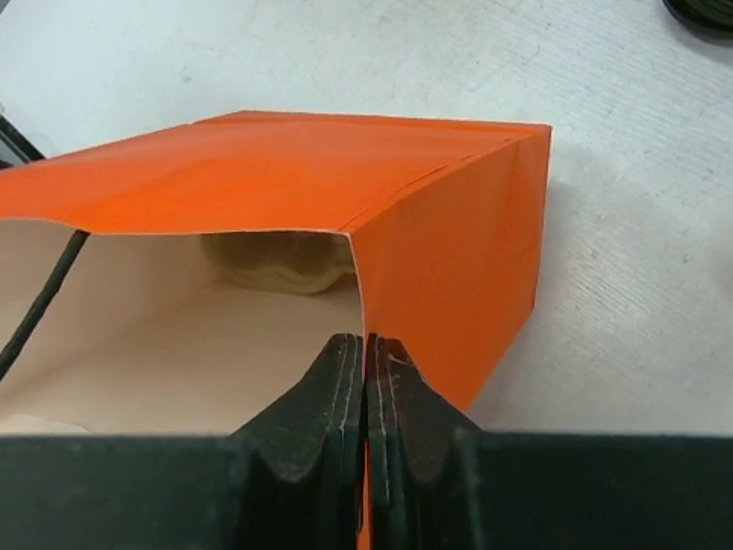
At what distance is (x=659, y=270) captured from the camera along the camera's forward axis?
1.151 feet

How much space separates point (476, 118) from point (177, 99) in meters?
0.27

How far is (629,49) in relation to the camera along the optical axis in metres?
0.38

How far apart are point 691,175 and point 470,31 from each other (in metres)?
0.18

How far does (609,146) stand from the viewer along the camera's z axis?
376mm

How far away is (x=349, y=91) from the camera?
0.45 meters

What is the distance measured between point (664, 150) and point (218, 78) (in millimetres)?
353

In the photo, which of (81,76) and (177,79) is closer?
(177,79)

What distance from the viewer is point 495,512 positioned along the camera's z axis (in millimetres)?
34

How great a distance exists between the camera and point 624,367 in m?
0.35

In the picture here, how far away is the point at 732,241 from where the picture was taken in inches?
13.39

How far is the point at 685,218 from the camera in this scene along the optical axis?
0.35 metres

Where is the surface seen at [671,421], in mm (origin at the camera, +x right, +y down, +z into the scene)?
(170, 82, 333)

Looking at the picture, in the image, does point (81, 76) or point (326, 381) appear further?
point (81, 76)

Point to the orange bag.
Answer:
[341,182]

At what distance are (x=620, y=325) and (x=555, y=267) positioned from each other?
0.168 feet

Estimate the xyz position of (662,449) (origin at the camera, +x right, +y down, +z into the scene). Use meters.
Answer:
(0.016, 0.009, 0.033)

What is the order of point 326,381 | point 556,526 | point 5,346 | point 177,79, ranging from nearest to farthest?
point 556,526, point 326,381, point 5,346, point 177,79

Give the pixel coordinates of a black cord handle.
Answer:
(24, 328)
